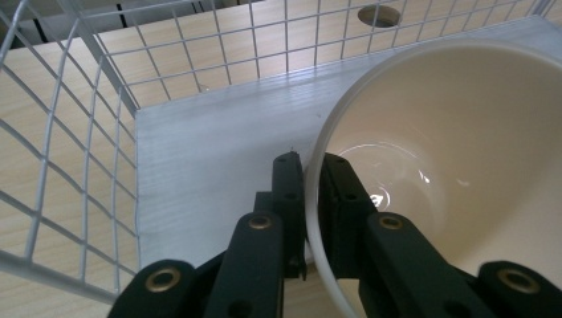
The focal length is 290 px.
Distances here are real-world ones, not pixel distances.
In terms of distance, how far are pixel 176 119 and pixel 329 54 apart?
15.8cm

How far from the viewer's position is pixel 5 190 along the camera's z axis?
205 millimetres

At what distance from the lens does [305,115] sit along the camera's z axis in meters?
0.218

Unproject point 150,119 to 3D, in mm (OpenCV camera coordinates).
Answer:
(-101, -30, 221)

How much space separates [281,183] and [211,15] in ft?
1.060

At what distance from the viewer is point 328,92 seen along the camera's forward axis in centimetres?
23.3

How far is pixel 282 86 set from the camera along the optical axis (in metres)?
0.238

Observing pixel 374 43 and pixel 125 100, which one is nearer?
pixel 125 100

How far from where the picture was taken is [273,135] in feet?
0.680

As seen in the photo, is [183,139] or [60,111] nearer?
[183,139]

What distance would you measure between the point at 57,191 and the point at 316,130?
0.190 metres

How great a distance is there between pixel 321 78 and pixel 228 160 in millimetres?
109

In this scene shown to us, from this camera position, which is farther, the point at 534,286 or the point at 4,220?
the point at 4,220

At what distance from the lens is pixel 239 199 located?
0.178 m

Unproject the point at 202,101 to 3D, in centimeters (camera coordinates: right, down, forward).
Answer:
(-6.3, -4.6, 23.0)

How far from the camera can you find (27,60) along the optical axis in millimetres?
296

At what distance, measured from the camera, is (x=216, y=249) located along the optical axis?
160mm
